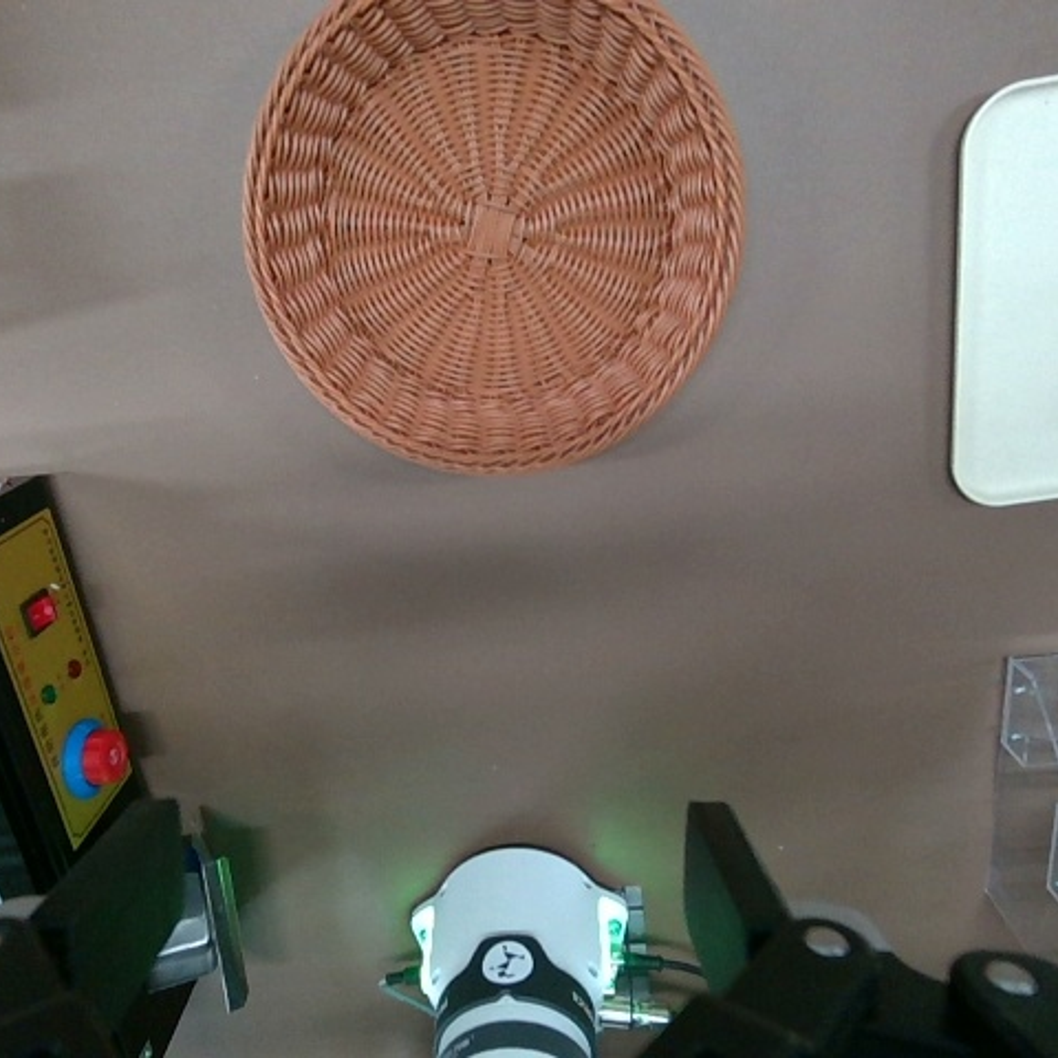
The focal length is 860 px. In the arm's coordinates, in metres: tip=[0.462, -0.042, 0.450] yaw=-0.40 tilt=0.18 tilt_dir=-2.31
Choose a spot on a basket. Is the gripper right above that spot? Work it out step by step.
Basket: at (492, 232)
Where the gripper would land: (519, 403)
Offset right in the picture ≈ -0.016 m
Offset up in the picture ≈ 0.109 m
Picture right, in the arm's axes = (cos(yaw), sin(yaw)) = (cos(-0.40), sin(-0.40)) = (0.921, -0.389)
Picture up, in the arm's axes = (-sin(yaw), cos(yaw)) = (0.389, 0.921)
Move = offset right × picture right + offset up × picture up = -0.016 × (0.921, -0.389) + 0.109 × (0.389, 0.921) = (0.028, 0.107) m
New position = tip + move = (0.462, -0.042) + (0.028, 0.107) = (0.490, 0.065) m
Distance to move = √(0.028² + 0.107²) = 0.111 m
Lined up (within 0.02 m)? 0.111 ≥ 0.02, so no
